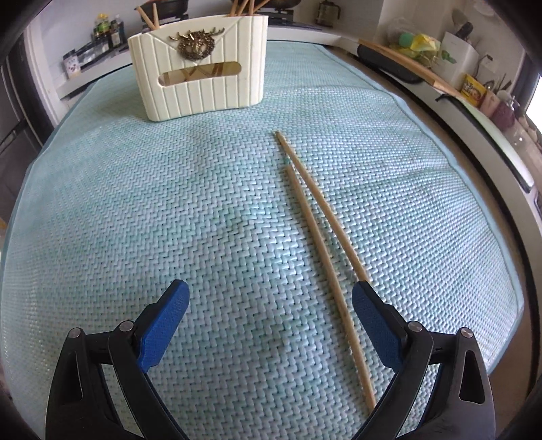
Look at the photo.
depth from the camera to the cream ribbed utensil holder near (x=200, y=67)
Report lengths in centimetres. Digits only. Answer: 17.8
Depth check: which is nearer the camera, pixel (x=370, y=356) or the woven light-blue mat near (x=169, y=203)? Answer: pixel (x=370, y=356)
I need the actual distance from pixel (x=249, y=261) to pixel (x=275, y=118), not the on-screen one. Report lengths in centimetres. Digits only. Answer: 18.3
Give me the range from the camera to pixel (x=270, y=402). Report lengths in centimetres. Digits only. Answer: 9.2
